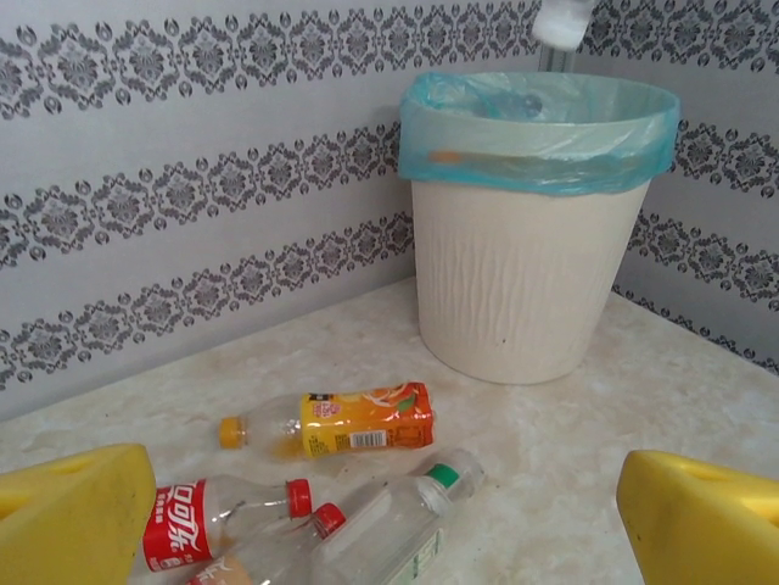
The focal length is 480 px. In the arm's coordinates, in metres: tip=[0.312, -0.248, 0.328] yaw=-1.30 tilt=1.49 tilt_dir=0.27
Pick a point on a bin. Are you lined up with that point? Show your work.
Bin: pixel (523, 280)
Going straight down, the gripper lands: below the picture
Error right in the picture ≈ 0.136 m
Error up in the picture ≈ 0.344 m
Picture right, in the arm's axes = (cos(yaw), sin(yaw)) = (cos(-1.30), sin(-1.30)) = (0.267, -0.964)
Picture up, in the arm's axes = (-sin(yaw), cos(yaw)) = (0.964, 0.267)
Move = error right · picture right + error up · picture up = 0.136 · (0.267, -0.964) + 0.344 · (0.964, 0.267) = (0.368, -0.039) m
Goal = tip + move = (0.312, -0.248) + (0.368, -0.039) = (0.680, -0.287) m
Length of the move = √(0.368² + (-0.039)²) = 0.370 m
Lined up (within 0.02 m)? 0.370 ≥ 0.02, so no
